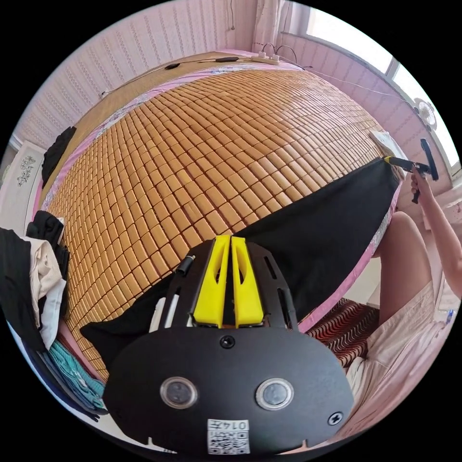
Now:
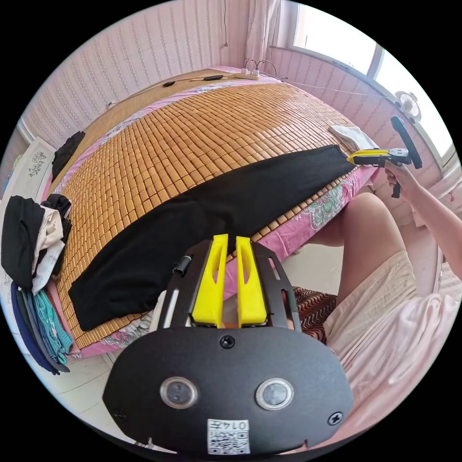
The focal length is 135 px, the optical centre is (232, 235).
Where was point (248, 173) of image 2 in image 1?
[326, 197]
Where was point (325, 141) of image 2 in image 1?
[371, 150]
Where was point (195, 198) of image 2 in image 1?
[271, 232]
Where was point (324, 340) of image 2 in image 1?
[364, 355]
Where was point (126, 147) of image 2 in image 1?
[131, 138]
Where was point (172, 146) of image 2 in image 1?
[205, 138]
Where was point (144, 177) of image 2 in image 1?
[171, 187]
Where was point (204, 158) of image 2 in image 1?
[265, 164]
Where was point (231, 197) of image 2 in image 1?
[315, 231]
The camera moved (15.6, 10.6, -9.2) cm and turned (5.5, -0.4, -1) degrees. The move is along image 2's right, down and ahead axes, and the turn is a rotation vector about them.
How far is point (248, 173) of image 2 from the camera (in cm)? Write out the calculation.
Match in image 1: (326, 197)
Lens distortion: too large to triangulate
Depth ≈ 33.0 cm
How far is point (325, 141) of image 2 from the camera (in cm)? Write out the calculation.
Match in image 1: (371, 150)
Lens distortion: too large to triangulate
Depth ≈ 39.2 cm
